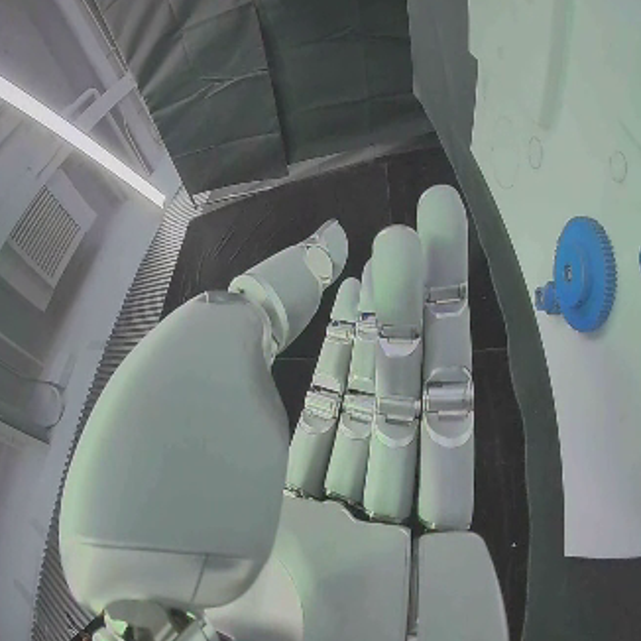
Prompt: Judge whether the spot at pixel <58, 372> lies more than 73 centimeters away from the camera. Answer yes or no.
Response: Yes

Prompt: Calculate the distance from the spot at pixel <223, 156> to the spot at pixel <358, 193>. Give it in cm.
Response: 68.2 centimeters

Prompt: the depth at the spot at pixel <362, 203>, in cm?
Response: 102.3 centimeters

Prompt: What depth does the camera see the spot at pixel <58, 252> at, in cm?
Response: 125.2 centimeters

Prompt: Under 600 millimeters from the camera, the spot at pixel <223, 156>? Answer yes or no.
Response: No

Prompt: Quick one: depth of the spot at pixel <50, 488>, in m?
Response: 0.776 meters

